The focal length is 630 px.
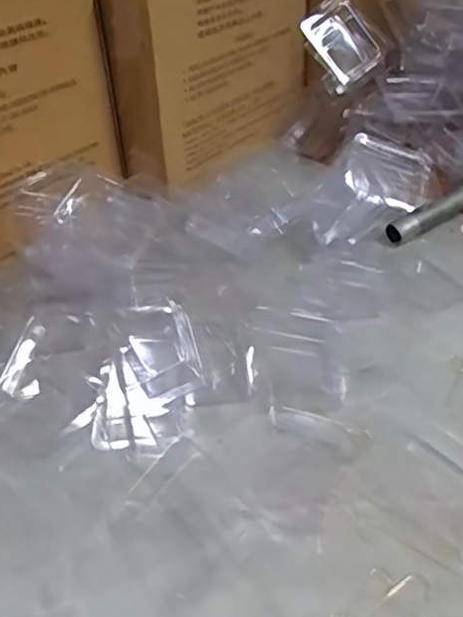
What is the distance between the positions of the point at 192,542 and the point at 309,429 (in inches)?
4.63

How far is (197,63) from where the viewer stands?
670 mm

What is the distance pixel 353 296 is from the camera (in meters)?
0.584

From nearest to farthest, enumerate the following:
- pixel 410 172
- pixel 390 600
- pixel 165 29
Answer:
pixel 390 600 < pixel 165 29 < pixel 410 172

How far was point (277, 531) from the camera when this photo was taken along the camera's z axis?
1.374ft

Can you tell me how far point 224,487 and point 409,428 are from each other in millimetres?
140

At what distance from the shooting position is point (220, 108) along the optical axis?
0.737 m

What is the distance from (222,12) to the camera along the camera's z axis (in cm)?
66.4

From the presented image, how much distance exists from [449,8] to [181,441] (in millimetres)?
597

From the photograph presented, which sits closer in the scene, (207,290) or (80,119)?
(207,290)

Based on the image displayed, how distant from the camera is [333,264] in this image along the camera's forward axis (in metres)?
0.607

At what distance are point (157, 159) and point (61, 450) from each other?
1.142 ft

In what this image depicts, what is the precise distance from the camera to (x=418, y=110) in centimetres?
71.4

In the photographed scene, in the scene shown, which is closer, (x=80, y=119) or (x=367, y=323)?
(x=367, y=323)

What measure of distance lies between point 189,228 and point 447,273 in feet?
0.846

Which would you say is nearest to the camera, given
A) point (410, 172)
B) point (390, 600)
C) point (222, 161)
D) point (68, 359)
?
point (390, 600)

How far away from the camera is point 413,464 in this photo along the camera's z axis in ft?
1.476

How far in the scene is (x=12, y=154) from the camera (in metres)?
0.622

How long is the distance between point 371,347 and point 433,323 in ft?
0.223

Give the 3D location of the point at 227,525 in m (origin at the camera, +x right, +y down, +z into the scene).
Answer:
(-0.003, 0.133, 0.422)

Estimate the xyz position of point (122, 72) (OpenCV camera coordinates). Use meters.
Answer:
(-0.122, -0.261, 0.663)

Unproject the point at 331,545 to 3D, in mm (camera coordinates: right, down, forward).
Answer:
(61, 140, 410)
